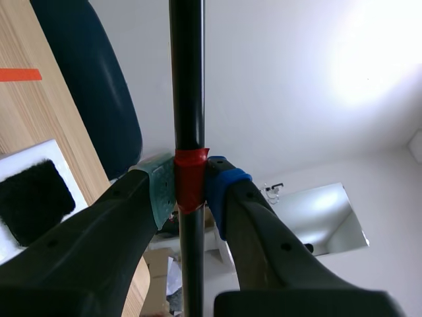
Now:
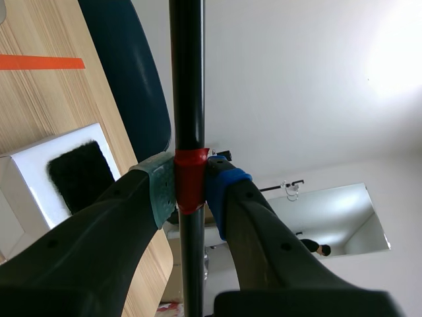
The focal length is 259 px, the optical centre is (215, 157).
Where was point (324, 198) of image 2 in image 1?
[304, 199]
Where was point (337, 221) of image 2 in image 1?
[317, 221]
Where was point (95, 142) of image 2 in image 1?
[49, 161]
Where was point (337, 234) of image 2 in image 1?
[318, 233]
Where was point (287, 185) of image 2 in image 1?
[267, 189]
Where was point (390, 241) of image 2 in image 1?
[368, 238]
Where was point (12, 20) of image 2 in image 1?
out of view
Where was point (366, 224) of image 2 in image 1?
[345, 222]
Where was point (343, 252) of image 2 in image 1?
[325, 251]
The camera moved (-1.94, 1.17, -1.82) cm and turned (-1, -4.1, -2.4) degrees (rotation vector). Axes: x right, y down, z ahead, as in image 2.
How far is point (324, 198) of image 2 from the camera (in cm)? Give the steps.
In image 1: (304, 199)
Lens distortion: small
With the camera's turn undone = (304, 199) rotated by (1, 4.1, 2.4) degrees = (323, 200)
Shift in y = 200 - 198 = 2 px, too small to triangulate
Depth by eye ≈ 232.7 cm
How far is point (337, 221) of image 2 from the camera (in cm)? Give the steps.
In image 1: (317, 221)
Lens distortion: small
With the camera's turn undone = (317, 221) rotated by (1, 4.1, 2.4) degrees = (336, 223)
Shift in y = 223 - 221 = 2 px, too small to triangulate
Depth by eye ≈ 255.7 cm
